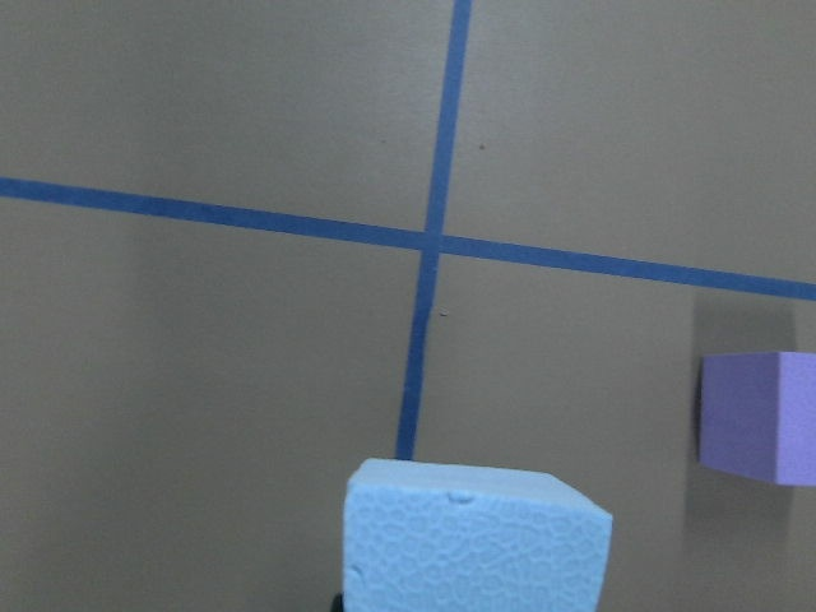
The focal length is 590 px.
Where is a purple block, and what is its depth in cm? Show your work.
Pixel: (757, 427)
Edge pixels: (757, 353), (757, 478)
Size in the image = 478 - 353 = 125 px
Physical size ≈ 5.9 cm
Depth = focal length * physical size / size in the image = 590 * 5.9 / 125 = 27.8 cm
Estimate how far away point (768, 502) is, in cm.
32.6
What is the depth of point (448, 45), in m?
0.329
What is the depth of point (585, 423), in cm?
31.9
